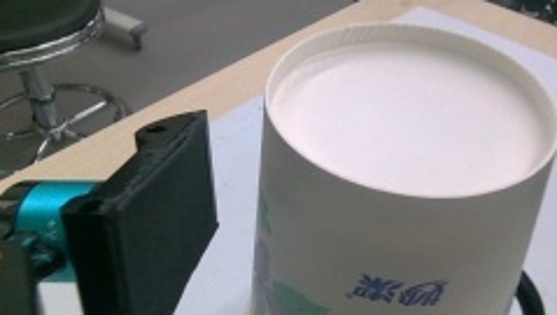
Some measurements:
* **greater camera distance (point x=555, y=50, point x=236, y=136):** point x=555, y=50
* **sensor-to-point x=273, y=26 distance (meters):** 1.8
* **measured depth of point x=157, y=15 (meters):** 1.8
